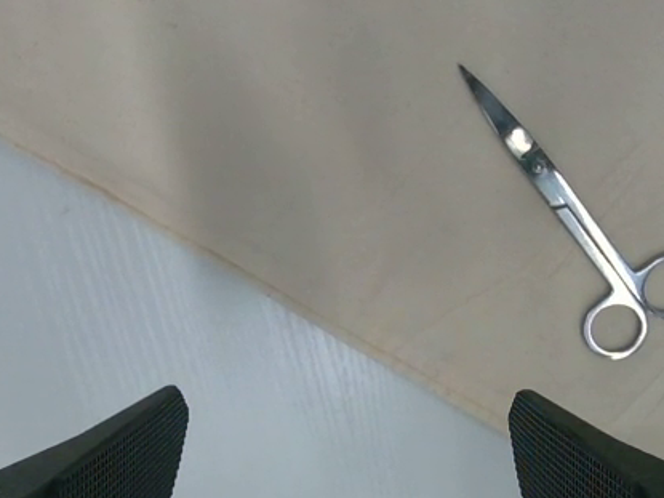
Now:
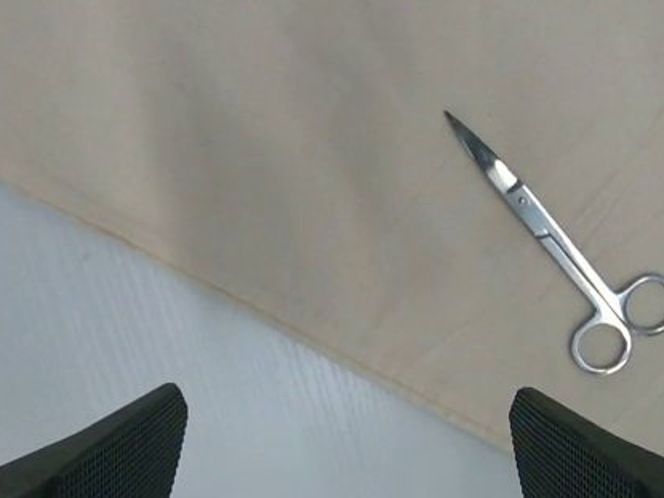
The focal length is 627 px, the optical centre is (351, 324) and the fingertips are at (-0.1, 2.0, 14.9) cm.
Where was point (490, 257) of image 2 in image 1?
[501, 226]
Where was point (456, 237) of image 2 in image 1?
[465, 204]
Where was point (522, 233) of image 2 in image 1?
[537, 202]
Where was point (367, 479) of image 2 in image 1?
[360, 459]
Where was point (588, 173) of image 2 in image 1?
[610, 140]
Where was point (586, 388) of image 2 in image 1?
[596, 372]
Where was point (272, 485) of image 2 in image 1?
[261, 463]
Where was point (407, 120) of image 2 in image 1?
[416, 72]
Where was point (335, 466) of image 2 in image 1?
[327, 444]
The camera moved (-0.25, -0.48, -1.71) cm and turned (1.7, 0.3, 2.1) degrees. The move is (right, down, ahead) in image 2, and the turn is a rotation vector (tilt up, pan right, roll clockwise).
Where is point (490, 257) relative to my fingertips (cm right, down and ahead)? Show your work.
Same point in image 1: (501, 226)
Lens distortion: small
Corrected for the turn = (501, 226) rotated by (-1.7, -0.3, -2.1) degrees = (494, 240)
Disparity in y = 240 - 257 = -17 px
Pixels from centre = 240 - 324 = -84 px
Depth = (focal length · move down - pixels from centre · move ahead) / disparity = (627 · (-0.48) - (-84) · (-1.71)) / (-17) = (-300.96 - 143.64) / (-17) = -444.6 / (-17) = 26.2 cm
Right of the camera = (x - centre x) · depth / focal length = (490 - 351) · 26.2 / 627 = 5.8 cm
Down from the camera = (y - centre y) · depth / focal length = (257 - 324) · 26.2 / 627 = -2.8 cm
From the fingertips = (right, down, depth) - fingertips = (5.8, -2.8, 26.2) - (-0.1, 2.0, 14.9) = (5.9, -4.8, 11.3) cm
Between the fingers? no
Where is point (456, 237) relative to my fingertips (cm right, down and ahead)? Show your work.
Same point in image 1: (465, 204)
Lens distortion: small
Corrected for the turn = (465, 204) rotated by (-1.7, -0.3, -2.1) degrees = (457, 219)
Disparity in y = 219 - 237 = -18 px
Pixels from centre = 219 - 324 = -105 px
Depth = (focal length · move down - pixels from centre · move ahead) / disparity = (627 · (-0.48) - (-105) · (-1.71)) / (-18) = (-300.96 - 179.55) / (-18) = -480.51 / (-18) = 26.7 cm
Right of the camera = (x - centre x) · depth / focal length = (456 - 351) · 26.7 / 627 = 4.5 cm
Down from the camera = (y - centre y) · depth / focal length = (237 - 324) · 26.7 / 627 = -3.7 cm
From the fingertips = (right, down, depth) - fingertips = (4.5, -3.7, 26.7) - (-0.1, 2.0, 14.9) = (4.6, -5.7, 11.8) cm
Between the fingers? no
